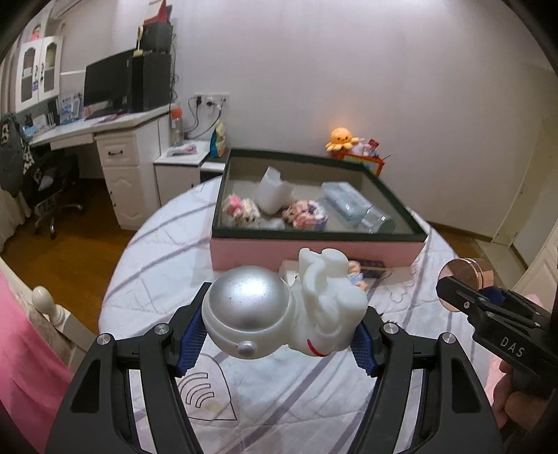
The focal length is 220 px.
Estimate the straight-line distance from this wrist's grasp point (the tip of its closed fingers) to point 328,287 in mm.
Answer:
55

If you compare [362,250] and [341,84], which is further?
[341,84]

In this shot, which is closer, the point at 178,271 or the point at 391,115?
the point at 178,271

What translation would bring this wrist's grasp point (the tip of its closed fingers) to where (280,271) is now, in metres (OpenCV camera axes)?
(0.008, 0.010, 0.102)

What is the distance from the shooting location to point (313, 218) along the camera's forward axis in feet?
0.940

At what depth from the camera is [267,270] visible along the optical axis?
0.322ft

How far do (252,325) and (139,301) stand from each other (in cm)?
16.6

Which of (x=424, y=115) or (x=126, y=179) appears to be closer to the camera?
(x=126, y=179)

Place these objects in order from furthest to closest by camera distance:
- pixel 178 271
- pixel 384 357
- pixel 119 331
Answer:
pixel 178 271 → pixel 119 331 → pixel 384 357

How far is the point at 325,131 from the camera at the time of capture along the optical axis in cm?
133.1

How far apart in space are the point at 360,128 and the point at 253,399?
1565mm

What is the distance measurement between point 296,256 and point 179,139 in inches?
54.23

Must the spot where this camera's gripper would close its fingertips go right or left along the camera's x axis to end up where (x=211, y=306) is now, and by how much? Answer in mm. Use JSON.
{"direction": "left", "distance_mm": 26}

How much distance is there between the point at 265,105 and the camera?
4.043 feet

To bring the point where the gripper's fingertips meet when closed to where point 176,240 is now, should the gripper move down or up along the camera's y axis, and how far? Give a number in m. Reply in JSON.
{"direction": "up", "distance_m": 0.021}

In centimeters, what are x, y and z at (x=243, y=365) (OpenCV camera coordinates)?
(-2.5, 11.3, 15.2)

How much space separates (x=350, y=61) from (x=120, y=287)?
155.2cm

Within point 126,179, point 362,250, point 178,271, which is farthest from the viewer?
point 126,179

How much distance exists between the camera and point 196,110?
1227 millimetres

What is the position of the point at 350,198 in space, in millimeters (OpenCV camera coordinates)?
(124, -52, 332)

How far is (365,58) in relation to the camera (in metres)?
0.967

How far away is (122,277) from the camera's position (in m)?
0.195

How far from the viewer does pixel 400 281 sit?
0.250 meters

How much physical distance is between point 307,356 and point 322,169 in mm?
349

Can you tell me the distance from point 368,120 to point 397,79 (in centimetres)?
40.7

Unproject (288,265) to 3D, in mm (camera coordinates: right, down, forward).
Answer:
(15, 37, 224)

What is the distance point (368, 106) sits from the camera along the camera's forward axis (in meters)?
1.188
